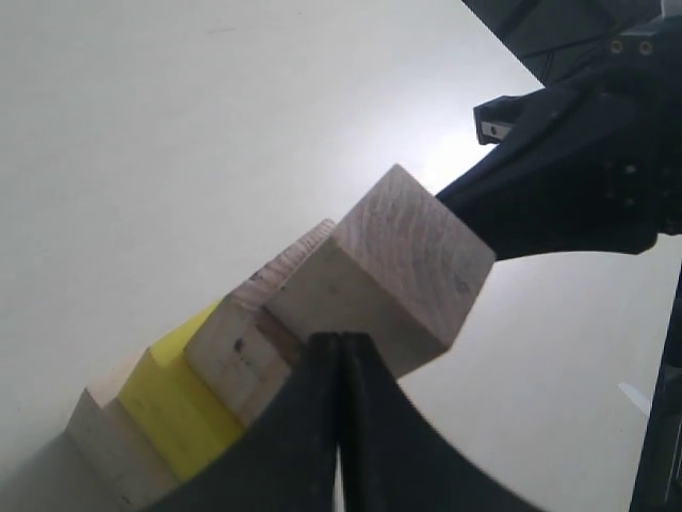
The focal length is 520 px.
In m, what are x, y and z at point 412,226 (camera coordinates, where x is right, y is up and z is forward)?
(0.019, 0.001, 0.132)

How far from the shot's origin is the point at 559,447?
44.0 centimetres

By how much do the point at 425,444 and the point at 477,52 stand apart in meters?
0.748

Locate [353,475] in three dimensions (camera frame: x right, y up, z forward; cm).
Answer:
(0.2, -3.9, 8.4)

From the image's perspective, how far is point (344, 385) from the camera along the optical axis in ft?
0.322

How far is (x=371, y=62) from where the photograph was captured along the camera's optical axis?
1.941 ft

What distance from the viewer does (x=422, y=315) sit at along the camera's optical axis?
0.119 m

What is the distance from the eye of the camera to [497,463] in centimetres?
39.9

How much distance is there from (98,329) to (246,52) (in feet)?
0.972

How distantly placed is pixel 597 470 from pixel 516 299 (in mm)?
157

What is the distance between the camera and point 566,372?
493 millimetres

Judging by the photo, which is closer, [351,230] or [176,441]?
[351,230]

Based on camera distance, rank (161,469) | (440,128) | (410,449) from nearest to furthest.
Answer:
(410,449) → (161,469) → (440,128)

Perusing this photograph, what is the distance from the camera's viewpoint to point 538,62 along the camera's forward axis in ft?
7.742

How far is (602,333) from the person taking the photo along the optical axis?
55.3 centimetres

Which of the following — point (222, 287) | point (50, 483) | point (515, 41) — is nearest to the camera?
point (50, 483)

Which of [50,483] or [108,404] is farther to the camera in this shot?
[50,483]

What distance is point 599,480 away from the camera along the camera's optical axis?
44.4cm

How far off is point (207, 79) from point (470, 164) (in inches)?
11.84

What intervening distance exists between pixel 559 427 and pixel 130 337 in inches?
14.08

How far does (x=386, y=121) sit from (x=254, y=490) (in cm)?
51.4

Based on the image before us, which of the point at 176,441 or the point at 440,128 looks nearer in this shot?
the point at 176,441

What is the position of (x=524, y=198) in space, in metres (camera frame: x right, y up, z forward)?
(0.061, 0.011, 0.174)
